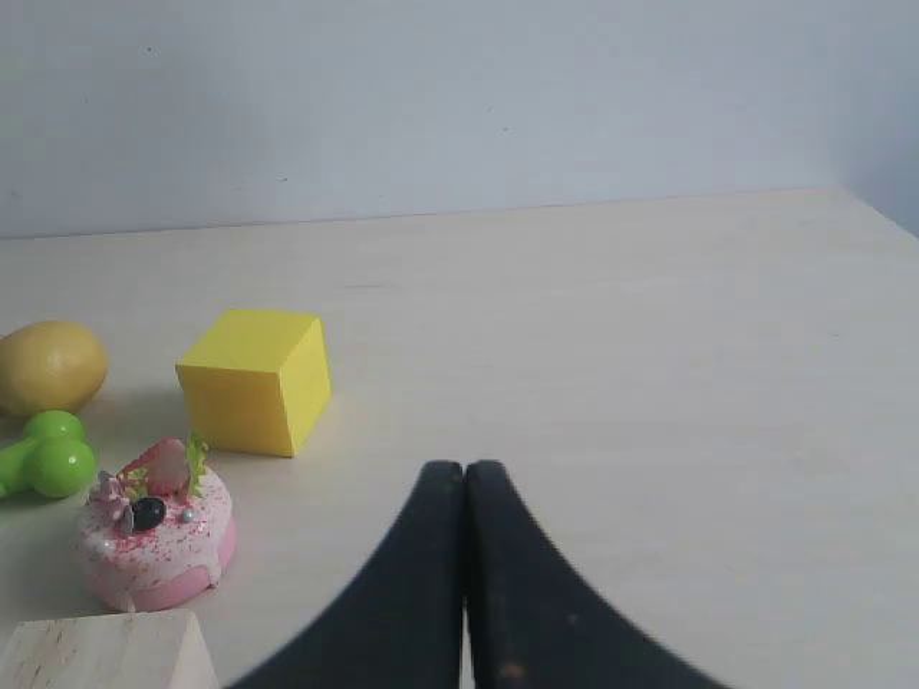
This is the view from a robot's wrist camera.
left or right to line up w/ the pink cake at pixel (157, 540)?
I'd say left.
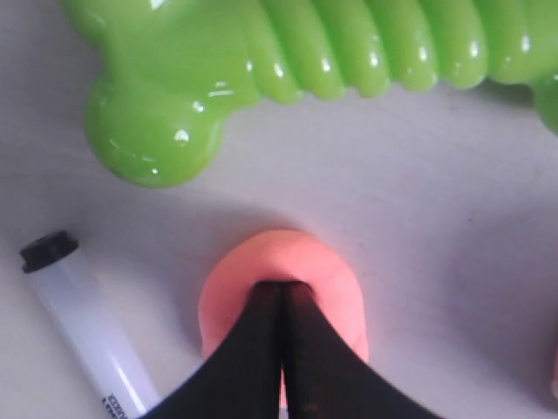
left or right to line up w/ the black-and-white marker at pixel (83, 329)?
I'd say left.
